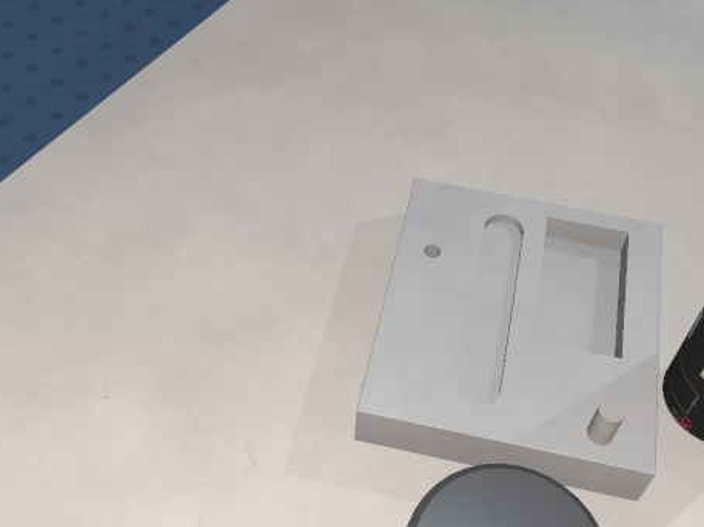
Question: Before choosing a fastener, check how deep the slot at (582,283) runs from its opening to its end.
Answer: 16 mm

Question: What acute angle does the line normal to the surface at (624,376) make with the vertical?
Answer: 0°

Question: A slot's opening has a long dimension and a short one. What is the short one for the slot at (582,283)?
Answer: 43 mm

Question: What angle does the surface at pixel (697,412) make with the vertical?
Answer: 0°

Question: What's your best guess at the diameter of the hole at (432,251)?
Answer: 8 mm

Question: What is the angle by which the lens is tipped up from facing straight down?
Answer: 37°

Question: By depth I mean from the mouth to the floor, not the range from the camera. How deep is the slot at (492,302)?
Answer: 5 mm

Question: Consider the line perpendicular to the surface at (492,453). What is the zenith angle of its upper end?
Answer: 90°

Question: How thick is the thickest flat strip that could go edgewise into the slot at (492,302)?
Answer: 20 mm

